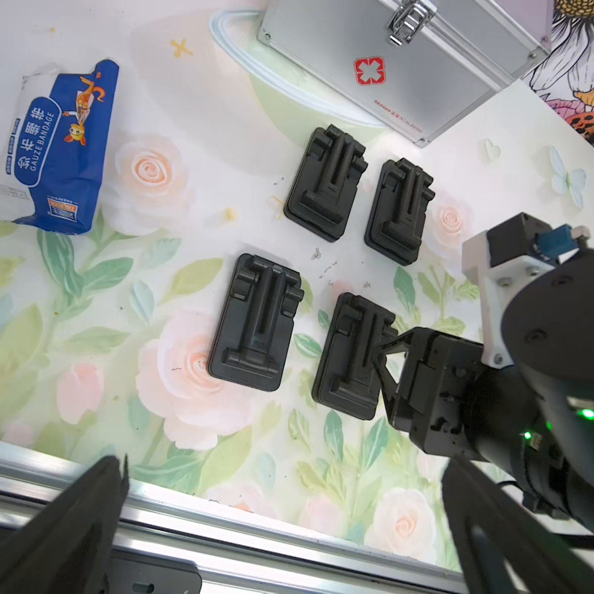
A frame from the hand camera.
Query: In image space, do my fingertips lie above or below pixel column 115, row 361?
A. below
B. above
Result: A
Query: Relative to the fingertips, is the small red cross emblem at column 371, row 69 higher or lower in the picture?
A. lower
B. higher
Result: B
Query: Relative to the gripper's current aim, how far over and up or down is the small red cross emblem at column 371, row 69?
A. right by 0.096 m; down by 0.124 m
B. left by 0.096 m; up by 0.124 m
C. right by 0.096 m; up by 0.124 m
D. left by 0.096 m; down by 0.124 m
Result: C
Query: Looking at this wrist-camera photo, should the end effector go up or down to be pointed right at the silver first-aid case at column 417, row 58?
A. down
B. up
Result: B
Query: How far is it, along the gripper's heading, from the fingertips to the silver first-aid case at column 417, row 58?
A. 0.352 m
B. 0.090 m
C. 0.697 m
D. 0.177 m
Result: A
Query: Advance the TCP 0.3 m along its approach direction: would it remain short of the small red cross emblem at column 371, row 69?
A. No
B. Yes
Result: B
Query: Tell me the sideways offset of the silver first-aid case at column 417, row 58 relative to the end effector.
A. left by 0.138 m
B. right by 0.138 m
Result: B
